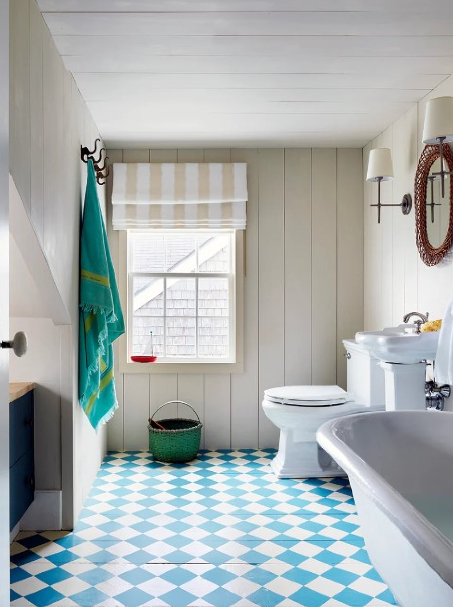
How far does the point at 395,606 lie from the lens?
2.29 metres

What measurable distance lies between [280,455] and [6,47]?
10.4ft

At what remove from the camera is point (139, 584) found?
2.48 meters

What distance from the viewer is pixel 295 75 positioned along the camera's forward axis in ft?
10.1

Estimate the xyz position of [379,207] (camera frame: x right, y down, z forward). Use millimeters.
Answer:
(991, -618, 3932)

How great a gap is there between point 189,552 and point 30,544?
29.9 inches

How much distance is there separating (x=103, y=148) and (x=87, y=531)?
2544 millimetres

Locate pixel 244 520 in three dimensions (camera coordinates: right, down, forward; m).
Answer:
(0.09, 1.14, 3.20)

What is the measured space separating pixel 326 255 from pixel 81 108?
207 centimetres

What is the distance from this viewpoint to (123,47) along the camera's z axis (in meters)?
2.73

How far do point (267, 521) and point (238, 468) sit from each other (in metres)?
0.94

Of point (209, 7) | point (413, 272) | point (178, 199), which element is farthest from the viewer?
point (178, 199)

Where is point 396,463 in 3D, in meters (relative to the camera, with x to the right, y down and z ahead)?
(0.65, 0.61, 2.32)

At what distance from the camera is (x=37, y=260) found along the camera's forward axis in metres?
2.62

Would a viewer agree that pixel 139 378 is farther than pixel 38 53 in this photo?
Yes

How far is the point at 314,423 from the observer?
3.85 meters

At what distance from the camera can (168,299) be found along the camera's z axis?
4.59 m

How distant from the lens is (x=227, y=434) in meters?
4.59

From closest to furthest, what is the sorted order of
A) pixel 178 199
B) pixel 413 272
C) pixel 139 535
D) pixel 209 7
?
pixel 209 7
pixel 139 535
pixel 413 272
pixel 178 199

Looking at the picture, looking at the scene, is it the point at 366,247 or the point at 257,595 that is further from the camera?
the point at 366,247

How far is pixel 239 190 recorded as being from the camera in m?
4.44

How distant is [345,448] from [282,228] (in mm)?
2872
